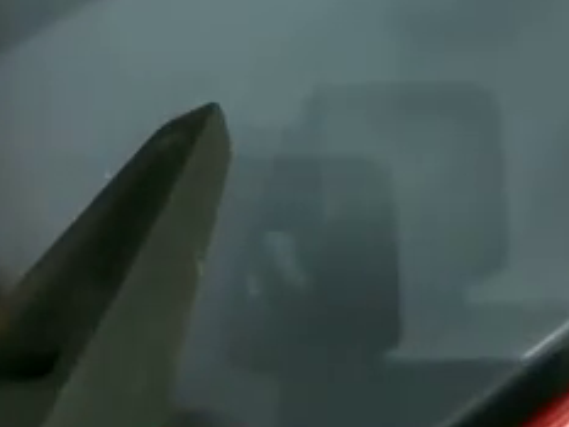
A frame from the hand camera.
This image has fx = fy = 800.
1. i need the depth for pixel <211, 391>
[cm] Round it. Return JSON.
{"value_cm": 17}
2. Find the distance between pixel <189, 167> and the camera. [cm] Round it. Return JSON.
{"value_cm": 12}
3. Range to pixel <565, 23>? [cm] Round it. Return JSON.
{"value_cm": 18}
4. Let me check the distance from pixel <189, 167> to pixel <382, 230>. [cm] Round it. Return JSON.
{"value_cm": 6}
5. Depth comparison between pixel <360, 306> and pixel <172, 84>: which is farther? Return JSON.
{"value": "pixel <172, 84>"}
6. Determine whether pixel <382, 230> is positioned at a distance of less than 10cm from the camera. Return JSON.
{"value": false}
